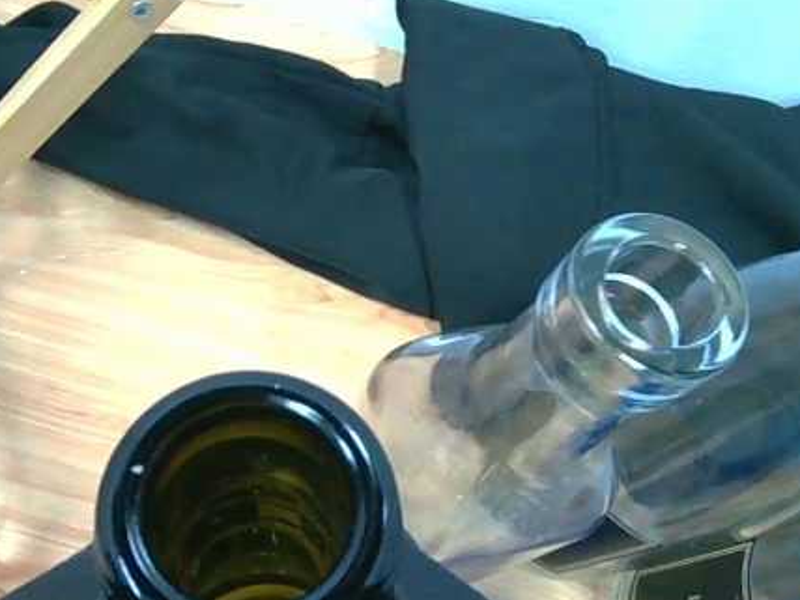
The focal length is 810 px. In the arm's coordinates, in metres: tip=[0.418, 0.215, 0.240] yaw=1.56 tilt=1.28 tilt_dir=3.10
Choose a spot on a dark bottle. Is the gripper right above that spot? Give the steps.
Dark bottle: pixel (247, 503)
Spot straight below the gripper: (265, 506)
Error right in the picture: about -0.005 m
Error up in the picture: about -0.008 m
Picture right, in the arm's axes = (cos(yaw), sin(yaw)) = (cos(1.56), sin(1.56)) = (0.011, 1.000)
Picture up, in the arm's axes = (-sin(yaw), cos(yaw)) = (-1.000, 0.011)
Move = error right * picture right + error up * picture up = -0.005 * (0.011, 1.000) + (-0.008) * (-1.000, 0.011) = (0.008, -0.005) m
Goal = tip + move = (0.418, 0.215) + (0.008, -0.005) = (0.426, 0.210) m
Length of the move = sqrt(0.008^2 + (-0.005)^2) = 0.009 m
Lined up (within 0.02 m)? 0.009 < 0.02, so yes
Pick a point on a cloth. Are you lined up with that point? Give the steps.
Cloth: pixel (423, 185)
Spot straight below the gripper: (265, 506)
Error right in the picture: about 0.080 m
Error up in the picture: about 0.196 m
Picture right, in the arm's axes = (cos(yaw), sin(yaw)) = (cos(1.56), sin(1.56)) = (0.011, 1.000)
Picture up, in the arm's axes = (-sin(yaw), cos(yaw)) = (-1.000, 0.011)
Move = error right * picture right + error up * picture up = 0.080 * (0.011, 1.000) + 0.196 * (-1.000, 0.011) = (-0.195, 0.082) m
Goal = tip + move = (0.418, 0.215) + (-0.195, 0.082) = (0.223, 0.297) m
Length of the move = sqrt((-0.195)^2 + 0.082^2) = 0.212 m
Lined up (within 0.02 m)? 0.212 >= 0.02, so no
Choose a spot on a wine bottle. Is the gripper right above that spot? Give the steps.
Wine bottle: pixel (500, 404)
Spot straight below the gripper: (265, 506)
Error right in the picture: about 0.046 m
Error up in the picture: about 0.021 m
Picture right, in the arm's axes = (cos(yaw), sin(yaw)) = (cos(1.56), sin(1.56)) = (0.011, 1.000)
Picture up, in the arm's axes = (-sin(yaw), cos(yaw)) = (-1.000, 0.011)
Move = error right * picture right + error up * picture up = 0.046 * (0.011, 1.000) + 0.021 * (-1.000, 0.011) = (-0.020, 0.046) m
Goal = tip + move = (0.418, 0.215) + (-0.020, 0.046) = (0.398, 0.261) m
Length of the move = sqrt((-0.020)^2 + 0.046^2) = 0.050 m
Lined up (within 0.02 m)? 0.050 >= 0.02, so no
